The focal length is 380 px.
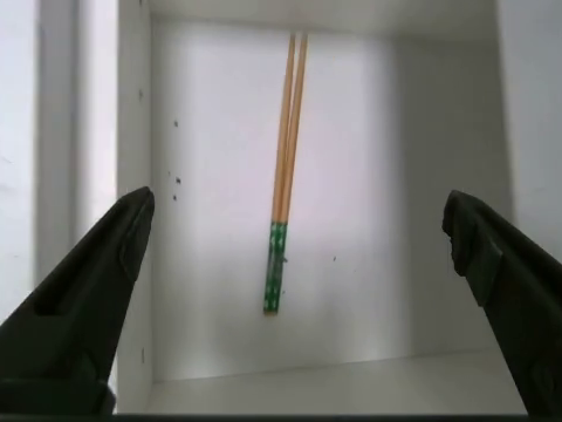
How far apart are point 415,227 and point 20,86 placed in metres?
0.287

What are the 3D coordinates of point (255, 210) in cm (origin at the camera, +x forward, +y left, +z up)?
(30.0, 2.0, 0.1)

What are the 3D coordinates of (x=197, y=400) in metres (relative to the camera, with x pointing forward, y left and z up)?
(0.253, 0.056, -0.126)

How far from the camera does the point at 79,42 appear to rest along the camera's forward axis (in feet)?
0.528

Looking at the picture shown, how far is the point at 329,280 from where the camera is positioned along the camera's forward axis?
1.010ft

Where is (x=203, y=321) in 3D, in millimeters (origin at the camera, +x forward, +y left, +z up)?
(288, 59, -84)

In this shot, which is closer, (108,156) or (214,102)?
(108,156)

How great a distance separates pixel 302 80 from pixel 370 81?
0.194ft

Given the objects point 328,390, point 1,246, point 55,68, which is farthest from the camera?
point 328,390

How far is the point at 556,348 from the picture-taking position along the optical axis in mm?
73

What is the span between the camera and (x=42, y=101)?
133 mm

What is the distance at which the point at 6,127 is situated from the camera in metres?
0.119

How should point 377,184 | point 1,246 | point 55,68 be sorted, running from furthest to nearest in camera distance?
1. point 377,184
2. point 55,68
3. point 1,246

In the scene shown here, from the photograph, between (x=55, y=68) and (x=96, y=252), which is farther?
(x=55, y=68)

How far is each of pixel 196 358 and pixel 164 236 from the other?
9.5cm

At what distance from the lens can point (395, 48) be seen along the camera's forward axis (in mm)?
327

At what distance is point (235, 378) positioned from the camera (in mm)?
285

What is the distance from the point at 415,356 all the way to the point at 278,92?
245mm

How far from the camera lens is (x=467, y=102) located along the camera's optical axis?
334 mm

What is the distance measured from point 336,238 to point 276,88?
0.130 meters

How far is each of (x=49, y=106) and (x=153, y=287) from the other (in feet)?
0.576

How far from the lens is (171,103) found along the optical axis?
29.6 cm

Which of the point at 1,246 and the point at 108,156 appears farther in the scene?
the point at 108,156
